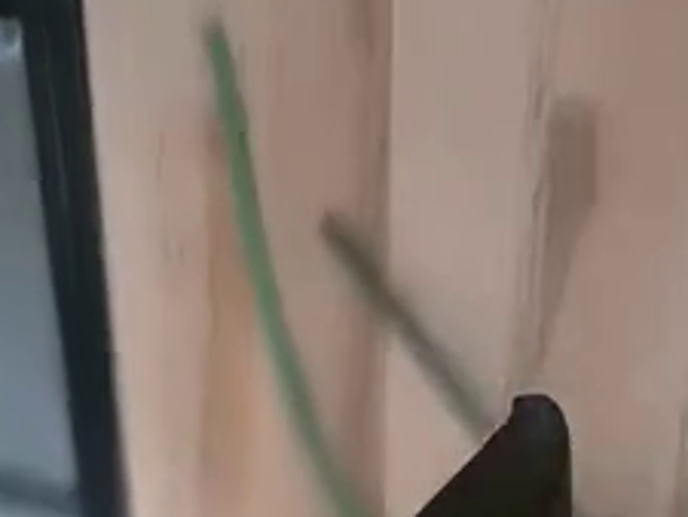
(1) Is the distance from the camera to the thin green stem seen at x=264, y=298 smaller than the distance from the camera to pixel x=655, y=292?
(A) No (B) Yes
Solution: (A) No
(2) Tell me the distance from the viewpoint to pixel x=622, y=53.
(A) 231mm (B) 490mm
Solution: (A) 231mm
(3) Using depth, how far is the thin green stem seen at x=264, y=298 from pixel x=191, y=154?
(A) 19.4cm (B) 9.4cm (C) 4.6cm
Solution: (C) 4.6cm
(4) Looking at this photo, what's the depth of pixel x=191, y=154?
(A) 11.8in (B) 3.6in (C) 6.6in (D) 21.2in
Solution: (A) 11.8in
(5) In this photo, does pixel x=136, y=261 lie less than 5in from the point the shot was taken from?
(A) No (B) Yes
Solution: (A) No
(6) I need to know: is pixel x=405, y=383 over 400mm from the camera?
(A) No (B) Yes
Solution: (A) No
